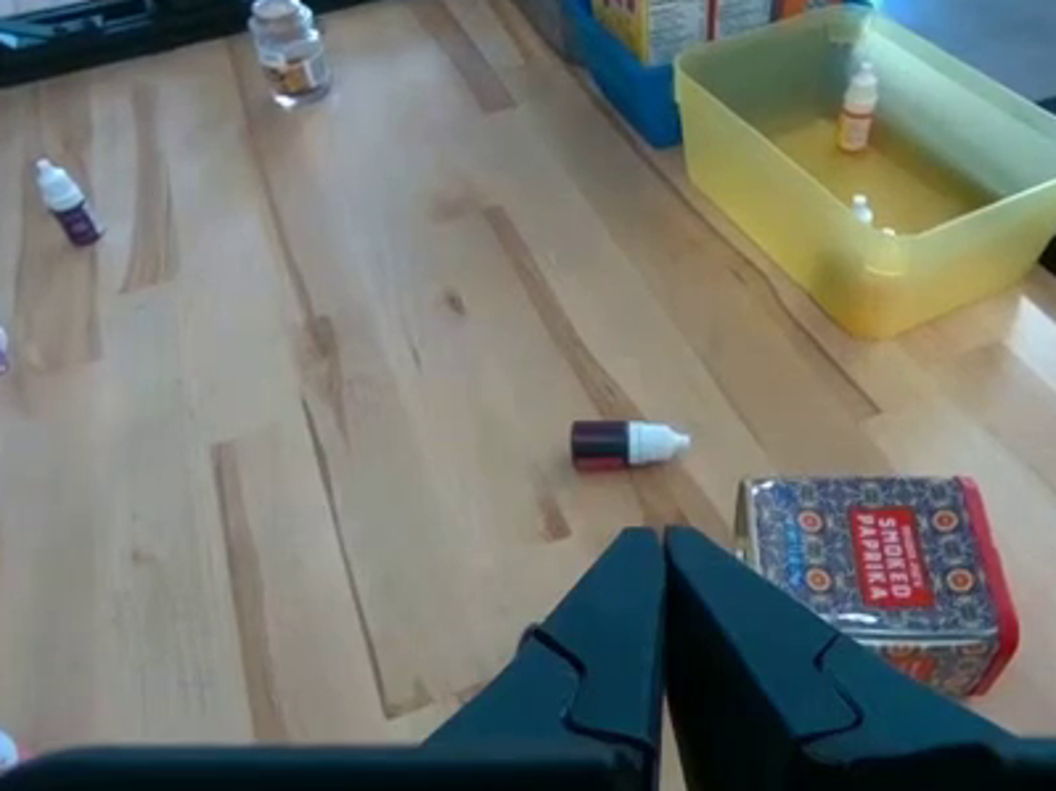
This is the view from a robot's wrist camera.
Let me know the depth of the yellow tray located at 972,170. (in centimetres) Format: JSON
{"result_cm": 45.0}
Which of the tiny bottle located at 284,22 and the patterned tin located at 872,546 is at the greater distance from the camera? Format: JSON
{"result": "tiny bottle"}
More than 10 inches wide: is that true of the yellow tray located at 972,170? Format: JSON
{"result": false}
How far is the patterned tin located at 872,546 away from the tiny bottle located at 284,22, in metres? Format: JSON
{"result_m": 0.488}
